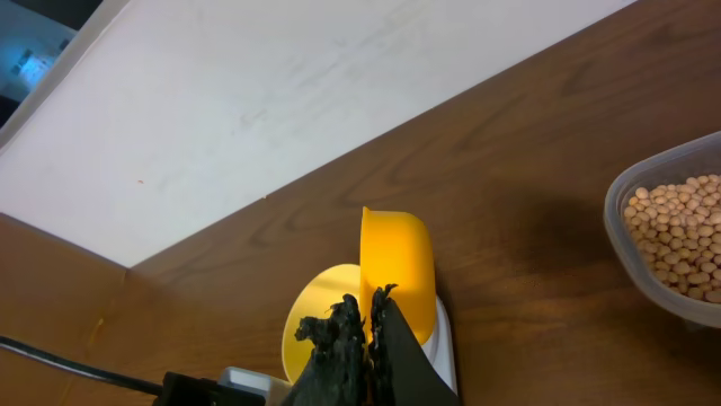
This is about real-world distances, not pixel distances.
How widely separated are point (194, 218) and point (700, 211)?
78.6cm

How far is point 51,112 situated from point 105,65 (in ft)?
0.513

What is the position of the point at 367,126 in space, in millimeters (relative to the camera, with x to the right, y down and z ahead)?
(18, -117, 580)

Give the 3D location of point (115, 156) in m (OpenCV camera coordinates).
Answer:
(-0.431, -0.080, 0.648)

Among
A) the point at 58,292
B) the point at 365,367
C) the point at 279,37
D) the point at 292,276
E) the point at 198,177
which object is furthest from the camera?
the point at 58,292

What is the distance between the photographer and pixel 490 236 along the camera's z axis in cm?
37.6

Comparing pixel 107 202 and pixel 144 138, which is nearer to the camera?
pixel 144 138

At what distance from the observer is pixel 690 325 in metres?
0.248

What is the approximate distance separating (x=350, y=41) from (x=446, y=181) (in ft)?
0.724

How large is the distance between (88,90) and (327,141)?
370 mm

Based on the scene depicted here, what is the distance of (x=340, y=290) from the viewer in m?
0.371

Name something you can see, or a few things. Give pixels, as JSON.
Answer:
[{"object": "bowl", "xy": [313, 310]}, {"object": "scoop", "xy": [397, 265]}]

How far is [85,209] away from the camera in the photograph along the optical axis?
0.767 metres

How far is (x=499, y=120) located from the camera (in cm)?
45.9

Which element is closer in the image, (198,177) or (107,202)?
(198,177)

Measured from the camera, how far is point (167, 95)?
54.8cm

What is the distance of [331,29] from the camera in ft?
1.531

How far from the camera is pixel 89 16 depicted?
0.494 m
